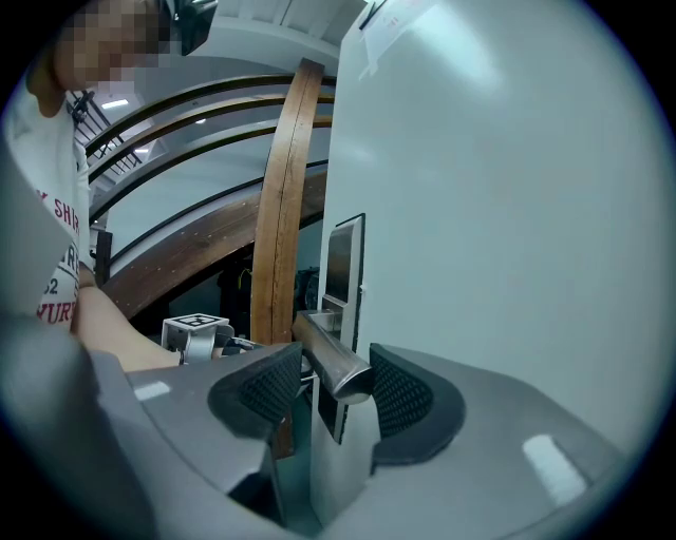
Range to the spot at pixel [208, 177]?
151 cm
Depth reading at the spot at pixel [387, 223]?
15 cm
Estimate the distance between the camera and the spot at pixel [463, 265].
8 cm
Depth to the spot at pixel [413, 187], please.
12 cm
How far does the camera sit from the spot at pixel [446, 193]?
9 cm
